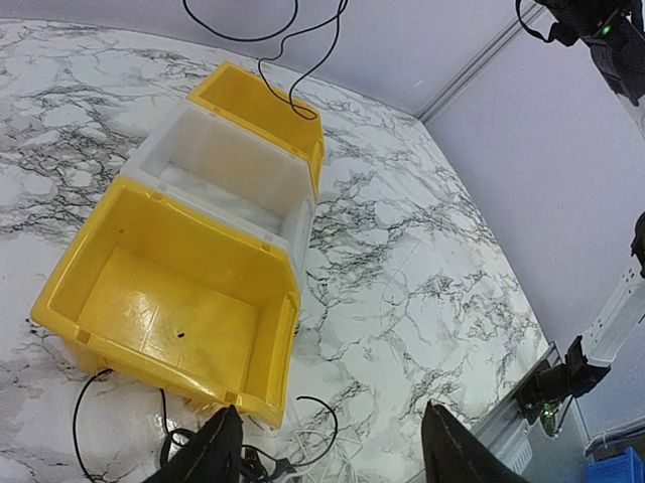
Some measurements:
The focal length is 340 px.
**Question:** With the camera turning leftward, would whatever is at the centre of the current view leave the shot later or earlier than the translucent white bin @ (209, 163)?
A: later
B: earlier
**Answer:** B: earlier

**Question:** If this photo were flipped horizontally, which side would the yellow plastic bin @ (162, 296) be on, left or right?
A: right
B: left
**Answer:** A: right

**Question:** To drop the translucent white bin @ (209, 163) out of the shot soonest, which way should the camera pan, left or right?
A: right
B: left
**Answer:** A: right

